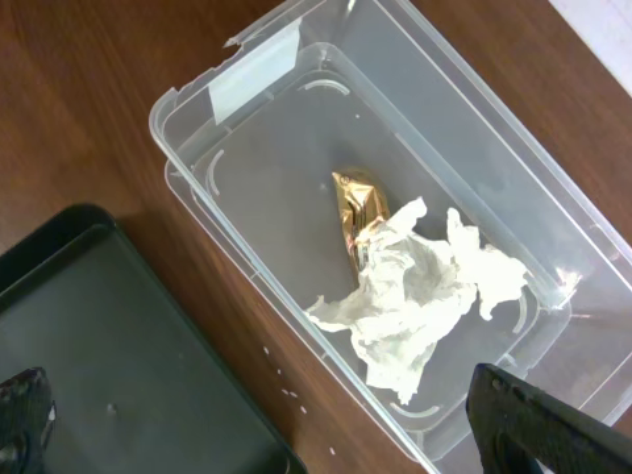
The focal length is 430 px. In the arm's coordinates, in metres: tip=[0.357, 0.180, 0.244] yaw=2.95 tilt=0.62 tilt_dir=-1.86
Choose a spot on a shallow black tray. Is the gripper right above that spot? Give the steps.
Shallow black tray: at (69, 310)
Spot straight below the gripper: (240, 328)
Offset right in the picture ≈ -0.135 m
Offset up in the picture ≈ 0.013 m
Picture right, in the arm's axes = (cos(yaw), sin(yaw)) = (cos(2.95), sin(2.95)) = (-0.982, 0.190)
Picture up, in the arm's axes = (-sin(yaw), cos(yaw)) = (-0.190, -0.982)
Move = offset right * picture right + offset up * picture up = -0.135 * (-0.982, 0.190) + 0.013 * (-0.190, -0.982) = (0.130, -0.038) m
Target = tip + move = (0.357, 0.180) + (0.130, -0.038) = (0.487, 0.142) m
Length of the move = sqrt(0.130^2 + (-0.038)^2) = 0.135 m
Lined up (within 0.02 m)? 0.135 >= 0.02, so no
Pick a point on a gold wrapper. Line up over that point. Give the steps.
Gold wrapper: at (361, 198)
Spot straight below the gripper: (240, 328)
Offset right in the picture ≈ 0.092 m
Offset up in the picture ≈ 0.100 m
Picture right, in the arm's axes = (cos(yaw), sin(yaw)) = (cos(2.95), sin(2.95)) = (-0.982, 0.190)
Picture up, in the arm's axes = (-sin(yaw), cos(yaw)) = (-0.190, -0.982)
Move = offset right * picture right + offset up * picture up = 0.092 * (-0.982, 0.190) + 0.100 * (-0.190, -0.982) = (-0.109, -0.081) m
Target = tip + move = (0.357, 0.180) + (-0.109, -0.081) = (0.248, 0.099) m
Length of the move = sqrt((-0.109)^2 + (-0.081)^2) = 0.136 m
Already lined up (within 0.02 m)? 0.136 >= 0.02, so no
